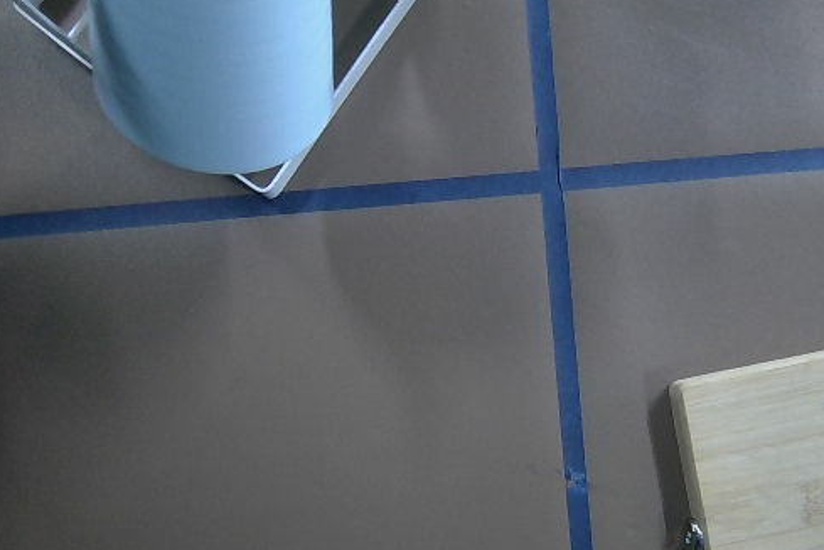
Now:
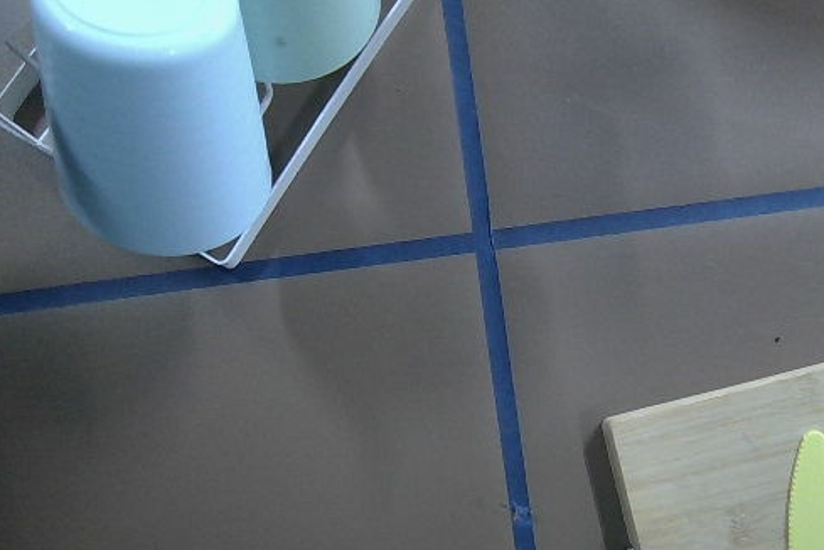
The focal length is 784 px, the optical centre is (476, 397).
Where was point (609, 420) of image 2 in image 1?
[679, 384]
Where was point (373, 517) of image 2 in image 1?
[417, 477]
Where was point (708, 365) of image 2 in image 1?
[787, 329]
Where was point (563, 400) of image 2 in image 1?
[629, 360]
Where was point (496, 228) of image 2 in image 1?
[565, 167]
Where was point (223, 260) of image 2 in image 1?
[265, 188]
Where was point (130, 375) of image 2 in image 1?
[157, 311]
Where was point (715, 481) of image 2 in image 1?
[789, 455]
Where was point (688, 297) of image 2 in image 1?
[770, 254]
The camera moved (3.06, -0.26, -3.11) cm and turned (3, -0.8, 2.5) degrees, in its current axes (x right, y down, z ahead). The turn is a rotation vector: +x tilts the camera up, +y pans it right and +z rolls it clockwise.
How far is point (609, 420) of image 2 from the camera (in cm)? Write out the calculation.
In image 1: (679, 384)
Lens distortion: small
With the camera's turn undone = (679, 384) rotated by (-3, 0.8, -2.5) degrees = (691, 416)
Disparity in x = 691 - 609 = 82 px
Pixels from centre = 691 - 476 = 215 px
Depth = (focal length * move right - pixels from centre * move ahead) / disparity = (784 * 3.06 - 215 * (-3.11)) / 82 = (2399.04 - (-668.65)) / 82 = 3067.69 / 82 = 37.4 cm
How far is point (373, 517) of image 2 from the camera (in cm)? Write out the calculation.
In image 1: (417, 477)
Lens distortion: small
With the camera's turn undone = (417, 477) rotated by (-3, 0.8, -2.5) degrees = (432, 521)
Disparity in x = 432 - 373 = 59 px
Pixels from centre = 432 - 476 = -44 px
Depth = (focal length * move right - pixels from centre * move ahead) / disparity = (784 * 3.06 - (-44) * (-3.11)) / 59 = (2399.04 - 136.84) / 59 = 2262.2 / 59 = 38.3 cm
